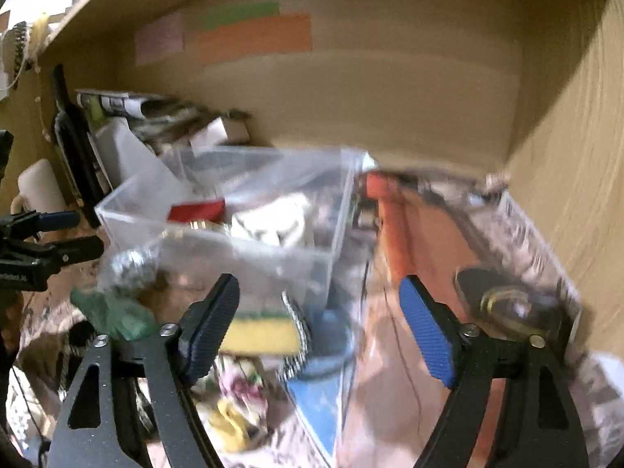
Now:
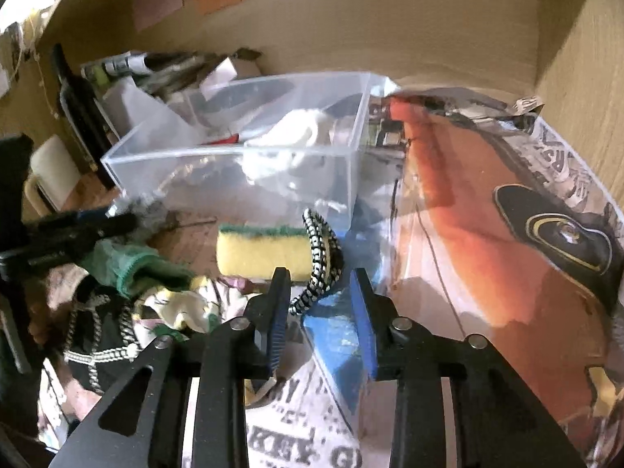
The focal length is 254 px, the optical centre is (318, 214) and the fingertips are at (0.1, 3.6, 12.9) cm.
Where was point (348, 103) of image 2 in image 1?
[328, 176]
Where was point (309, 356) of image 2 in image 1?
[293, 412]
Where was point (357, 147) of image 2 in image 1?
[339, 250]
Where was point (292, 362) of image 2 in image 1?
[279, 417]
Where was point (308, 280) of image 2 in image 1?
[288, 354]
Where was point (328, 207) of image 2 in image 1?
[306, 288]
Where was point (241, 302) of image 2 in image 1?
[234, 370]
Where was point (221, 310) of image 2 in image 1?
[217, 375]
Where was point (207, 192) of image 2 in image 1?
[197, 260]
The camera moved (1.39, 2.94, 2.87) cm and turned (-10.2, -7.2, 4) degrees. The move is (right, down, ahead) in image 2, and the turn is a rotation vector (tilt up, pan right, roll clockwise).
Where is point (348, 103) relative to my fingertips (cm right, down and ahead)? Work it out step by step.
Match in image 1: (328, 176)
Lens distortion: too large to triangulate
Estimated depth ≈ 27.9 cm
Right of the camera ≈ 3.6 cm
Down from the camera ≈ -13.1 cm
From the fingertips = (right, down, depth) − fingertips = (3.6, -13.1, 27.9) − (0.1, 3.6, 12.9) = (3.5, -16.7, 15.0) cm
If I closed now, would that point be between the fingertips? no
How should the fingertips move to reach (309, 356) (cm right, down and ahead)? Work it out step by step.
Match in image 1: (293, 412)
Lens distortion: too large to triangulate
Estimated depth ≈ 11.8 cm
Right of the camera ≈ -0.4 cm
Down from the camera ≈ 7.4 cm
From the fingertips = (right, down, depth) − fingertips = (-0.4, 7.4, 11.8) − (0.1, 3.6, 12.9) = (-0.5, 3.8, -1.1) cm
If I closed now, would that point be between the fingertips? no
